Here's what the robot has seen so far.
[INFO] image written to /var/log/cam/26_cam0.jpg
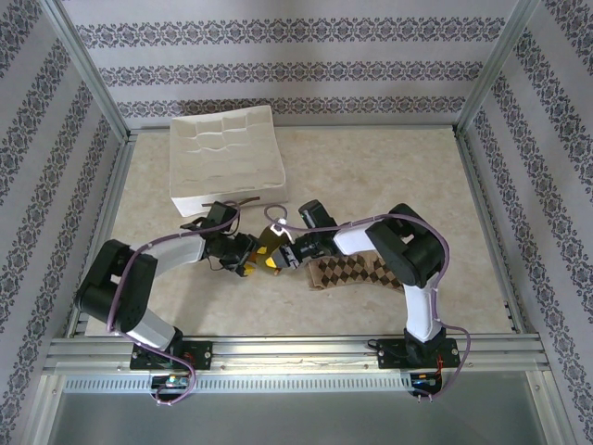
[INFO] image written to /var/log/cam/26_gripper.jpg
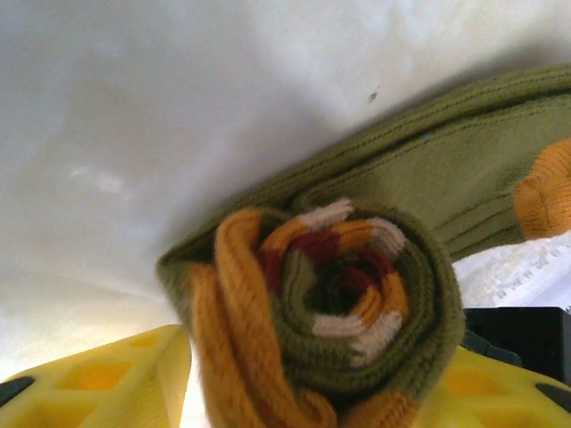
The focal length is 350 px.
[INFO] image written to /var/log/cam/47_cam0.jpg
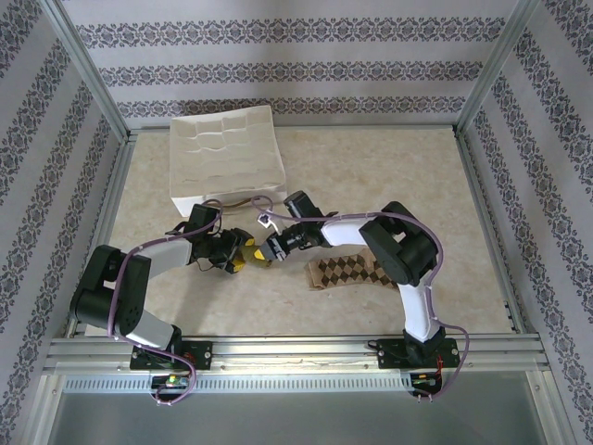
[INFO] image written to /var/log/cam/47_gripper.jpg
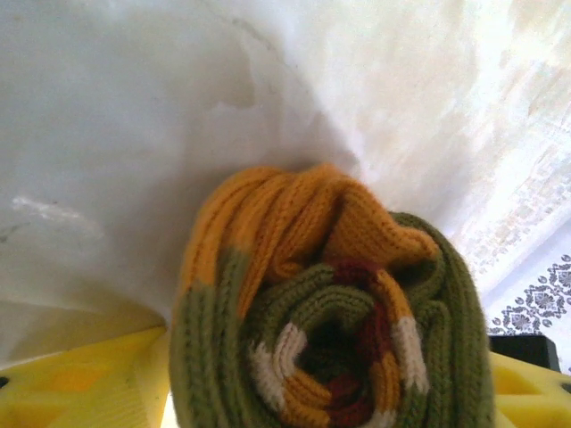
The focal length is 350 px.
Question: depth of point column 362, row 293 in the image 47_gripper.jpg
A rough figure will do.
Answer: It's about 7 cm away.

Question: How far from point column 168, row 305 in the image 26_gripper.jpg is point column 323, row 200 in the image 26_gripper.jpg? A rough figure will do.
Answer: Roughly 5 cm in a straight line.

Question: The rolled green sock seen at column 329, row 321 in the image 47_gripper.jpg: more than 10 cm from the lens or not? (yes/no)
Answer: no

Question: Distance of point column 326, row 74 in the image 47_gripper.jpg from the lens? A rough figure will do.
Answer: It's 7 cm away.

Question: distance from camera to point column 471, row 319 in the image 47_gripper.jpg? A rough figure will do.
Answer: Somewhere near 7 cm.

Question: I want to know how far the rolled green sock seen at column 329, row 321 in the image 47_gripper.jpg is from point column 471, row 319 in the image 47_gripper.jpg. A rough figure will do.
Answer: I get 3 cm.

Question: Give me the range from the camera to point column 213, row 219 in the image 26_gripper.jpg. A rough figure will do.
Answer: It's roughly 8 cm from the lens.

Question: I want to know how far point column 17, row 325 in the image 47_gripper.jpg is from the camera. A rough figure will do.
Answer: Its depth is about 6 cm.

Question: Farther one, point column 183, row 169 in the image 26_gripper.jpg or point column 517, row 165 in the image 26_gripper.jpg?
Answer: That would be point column 517, row 165 in the image 26_gripper.jpg.

